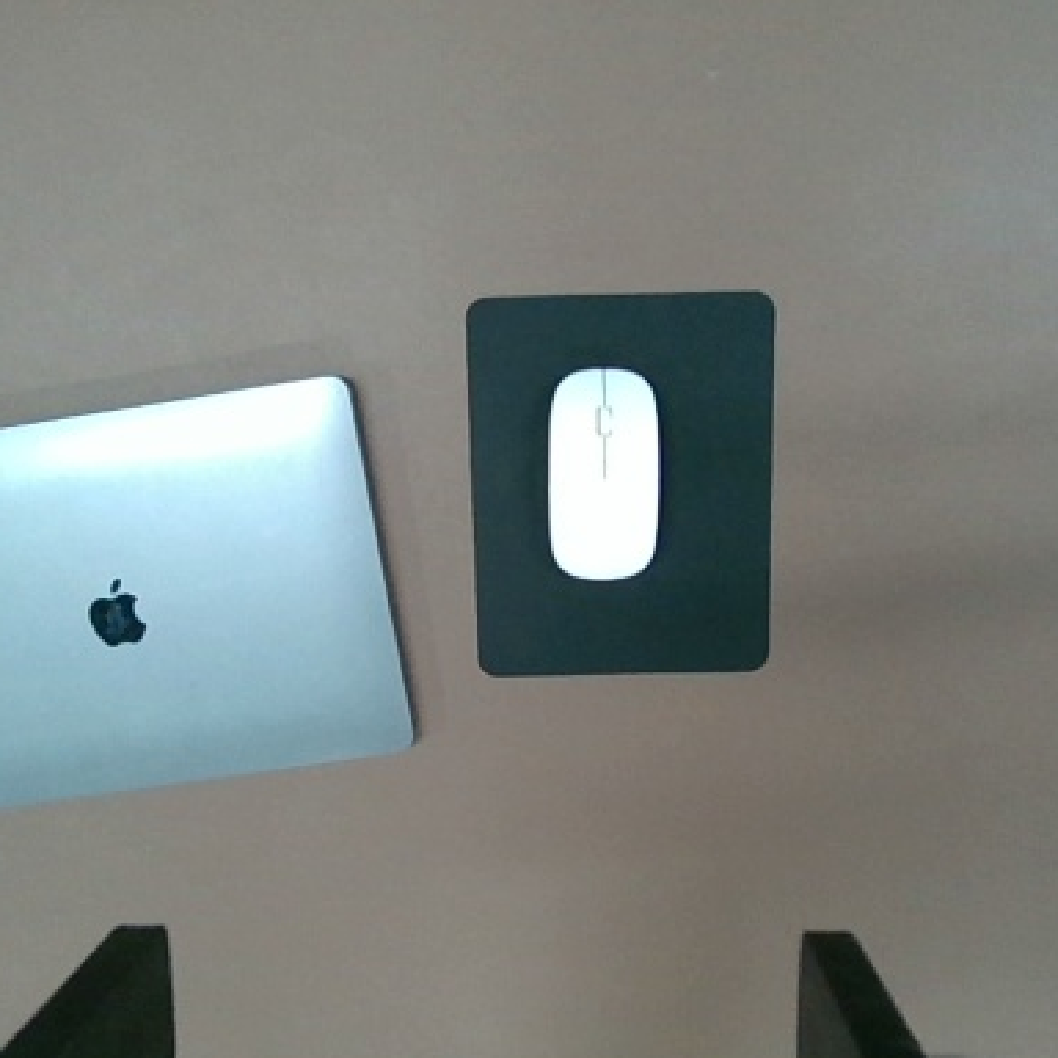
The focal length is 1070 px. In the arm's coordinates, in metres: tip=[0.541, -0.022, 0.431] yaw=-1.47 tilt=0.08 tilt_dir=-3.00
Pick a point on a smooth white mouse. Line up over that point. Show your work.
Smooth white mouse: at (602, 411)
Spot straight below the gripper: (530, 559)
Offset right in the image ≈ 0.040 m
Offset up in the image ≈ 0.081 m
Image right, in the arm's axes = (cos(yaw), sin(yaw)) = (cos(-1.47), sin(-1.47)) = (0.101, -0.995)
Image up, in the arm's axes = (-sin(yaw), cos(yaw)) = (0.995, 0.101)
Move = offset right × image right + offset up × image up = 0.040 × (0.101, -0.995) + 0.081 × (0.995, 0.101) = (0.085, -0.032) m
New position = tip + move = (0.541, -0.022) + (0.085, -0.032) = (0.626, -0.054) m
Length of the move = √(0.085² + (-0.032)²) = 0.091 m
Already lined up (within 0.02 m)? 0.091 ≥ 0.02, so no
